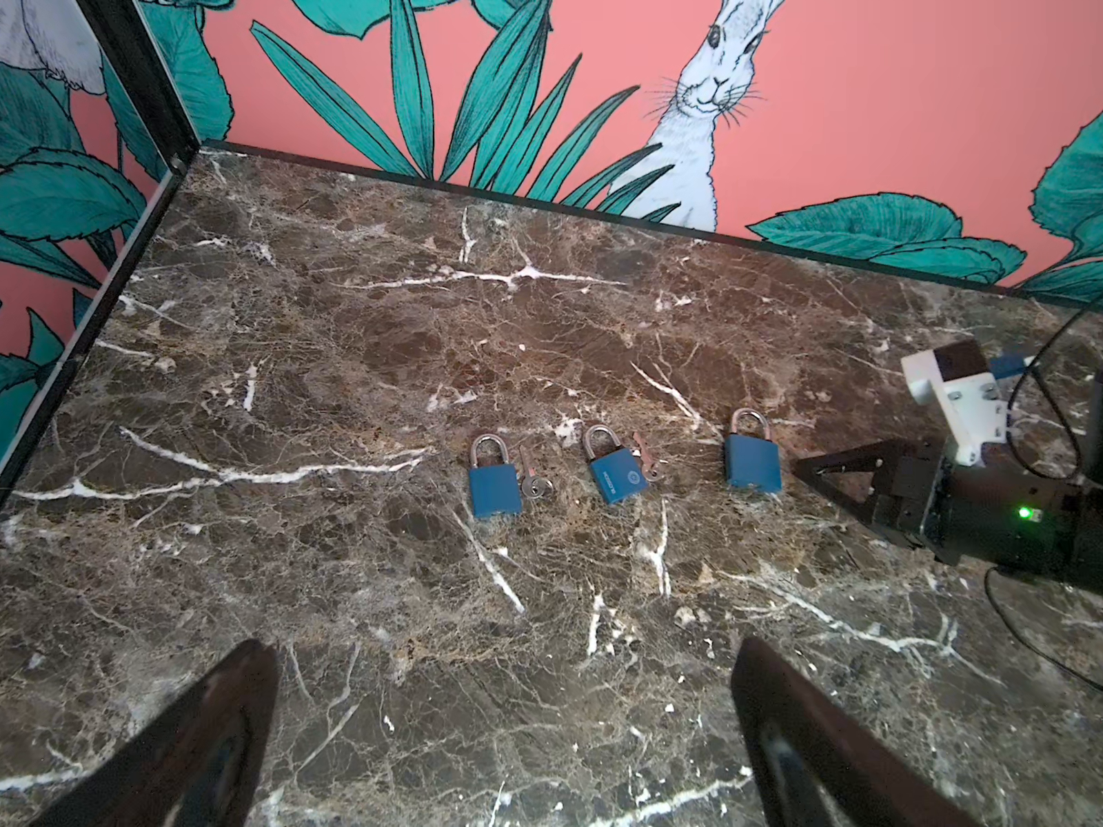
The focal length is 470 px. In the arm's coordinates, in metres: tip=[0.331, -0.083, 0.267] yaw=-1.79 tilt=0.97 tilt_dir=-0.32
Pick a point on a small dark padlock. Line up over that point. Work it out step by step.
Small dark padlock: at (752, 455)
Going straight down, the gripper lands at: (443, 671)
Error right in the image ≈ 0.254 m
Error up in the image ≈ 0.150 m
Image right, in the arm's axes = (cos(yaw), sin(yaw)) = (cos(-1.79), sin(-1.79)) = (-0.217, -0.976)
Image up, in the arm's axes = (-sin(yaw), cos(yaw)) = (0.976, -0.217)
Move = error right × image right + error up × image up = 0.254 × (-0.217, -0.976) + 0.150 × (0.976, -0.217) = (0.091, -0.280) m
Goal = tip + move = (0.331, -0.083) + (0.091, -0.280) = (0.422, -0.363) m
Distance to move = √(0.091² + (-0.280)²) = 0.294 m
Lined up before the move (within 0.02 m)? 0.294 ≥ 0.02, so no
